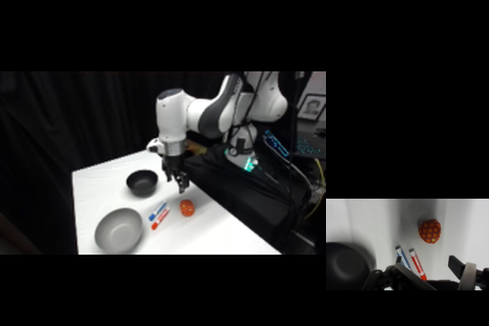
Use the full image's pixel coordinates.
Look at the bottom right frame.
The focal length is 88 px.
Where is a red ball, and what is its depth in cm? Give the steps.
Location: (429, 231)
Edge pixels: (429, 220), (429, 243)
Apparent size = 243 - 220 = 23 px
True size ≈ 5.9 cm
Depth = focal length × true size / apparent size = 88 × 5.9 / 23 = 22.6 cm
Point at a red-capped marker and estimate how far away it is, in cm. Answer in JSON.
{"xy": [417, 265], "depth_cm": 28.4}
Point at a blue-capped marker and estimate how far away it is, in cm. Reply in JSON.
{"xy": [403, 258], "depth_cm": 27.7}
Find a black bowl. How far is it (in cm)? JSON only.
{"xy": [346, 266], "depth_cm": 28.9}
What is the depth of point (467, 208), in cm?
25.8
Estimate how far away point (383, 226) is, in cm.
26.3
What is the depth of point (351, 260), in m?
0.285
